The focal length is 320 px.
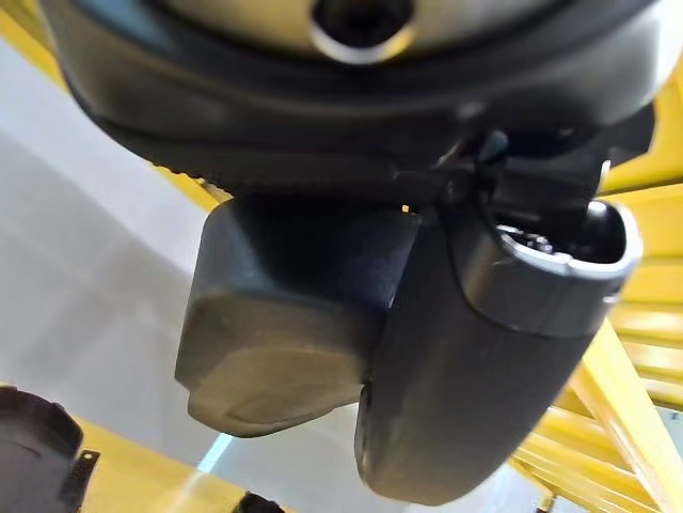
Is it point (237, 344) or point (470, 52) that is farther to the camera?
point (237, 344)

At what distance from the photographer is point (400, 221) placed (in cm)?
9.0

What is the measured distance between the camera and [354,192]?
0.08m

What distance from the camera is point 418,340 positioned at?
6.9 centimetres

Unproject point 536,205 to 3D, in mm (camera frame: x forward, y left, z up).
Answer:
(57, -32, 12)

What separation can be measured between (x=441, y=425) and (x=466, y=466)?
1.7cm

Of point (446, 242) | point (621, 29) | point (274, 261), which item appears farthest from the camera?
point (274, 261)

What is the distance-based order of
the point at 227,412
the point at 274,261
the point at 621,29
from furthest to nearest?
1. the point at 227,412
2. the point at 274,261
3. the point at 621,29

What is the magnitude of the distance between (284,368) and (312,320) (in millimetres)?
23

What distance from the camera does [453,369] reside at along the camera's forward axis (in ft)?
0.22

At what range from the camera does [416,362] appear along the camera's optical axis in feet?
0.23

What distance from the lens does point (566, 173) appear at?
5.4 centimetres

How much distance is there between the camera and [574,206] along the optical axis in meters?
0.06

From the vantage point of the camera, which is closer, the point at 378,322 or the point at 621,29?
the point at 621,29

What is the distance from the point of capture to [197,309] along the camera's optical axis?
0.293 feet

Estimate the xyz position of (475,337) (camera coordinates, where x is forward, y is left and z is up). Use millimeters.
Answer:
(62, -23, -13)

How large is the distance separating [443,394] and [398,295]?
0.02 meters

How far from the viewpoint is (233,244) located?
8.6cm

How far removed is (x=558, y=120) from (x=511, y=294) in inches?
1.13

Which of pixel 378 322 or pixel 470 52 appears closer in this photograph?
pixel 470 52

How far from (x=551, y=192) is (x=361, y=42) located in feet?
0.13

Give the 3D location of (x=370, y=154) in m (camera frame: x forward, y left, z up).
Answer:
(0.055, -0.002, 0.020)
